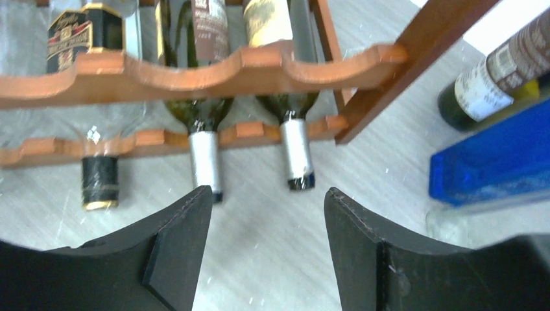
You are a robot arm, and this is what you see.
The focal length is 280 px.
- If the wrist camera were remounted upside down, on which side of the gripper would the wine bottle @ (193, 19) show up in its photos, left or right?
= right
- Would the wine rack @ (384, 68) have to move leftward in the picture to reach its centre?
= yes
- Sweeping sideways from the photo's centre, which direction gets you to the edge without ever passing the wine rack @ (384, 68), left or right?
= left
